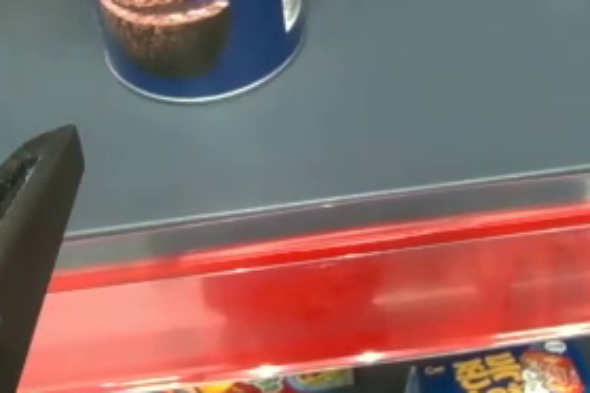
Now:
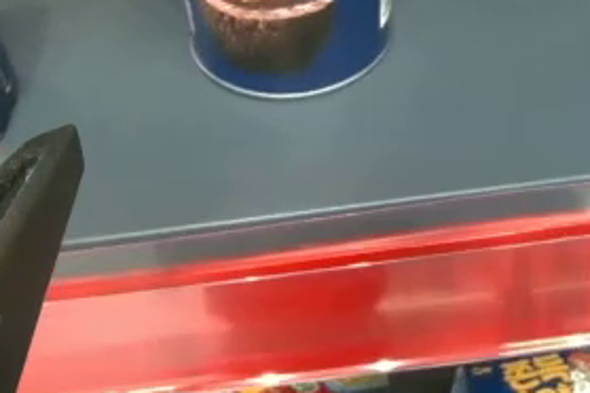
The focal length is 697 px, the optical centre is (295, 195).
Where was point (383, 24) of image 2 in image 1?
[290, 27]
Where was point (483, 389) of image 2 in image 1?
[434, 389]
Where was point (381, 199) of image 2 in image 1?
[273, 204]
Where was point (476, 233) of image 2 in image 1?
[366, 237]
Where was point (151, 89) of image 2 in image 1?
[61, 94]
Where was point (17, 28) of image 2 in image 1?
out of view
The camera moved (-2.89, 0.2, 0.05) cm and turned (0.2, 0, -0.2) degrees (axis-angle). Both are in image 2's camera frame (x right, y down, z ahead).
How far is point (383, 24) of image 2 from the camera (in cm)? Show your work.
In image 1: (290, 27)
Lens distortion: small
Corrected for the turn = (290, 27) rotated by (-0.2, 0, 0.2) degrees = (291, 30)
Shift in x = 291 - 383 = -92 px
Pixels from centre = 291 - 295 = -4 px
Depth = (focal length × move right - pixels from centre × move ahead) / shift = (697 × (-2.89) - (-4) × 0.05) / (-92) = (-2014.33 - (-0.2)) / (-92) = -2014.13 / (-92) = 21.9 cm
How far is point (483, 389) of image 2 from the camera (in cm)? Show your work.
In image 1: (434, 389)
Lens distortion: small
Corrected for the turn = (434, 389) rotated by (-0.2, 0, 0.2) degrees = (433, 392)
Shift in x = 433 - 483 = -50 px
Pixels from centre = 433 - 295 = 138 px
Depth = (focal length × move right - pixels from centre × move ahead) / shift = (697 × (-2.89) - 138 × 0.05) / (-50) = (-2014.33 - 6.9) / (-50) = -2021.23 / (-50) = 40.4 cm
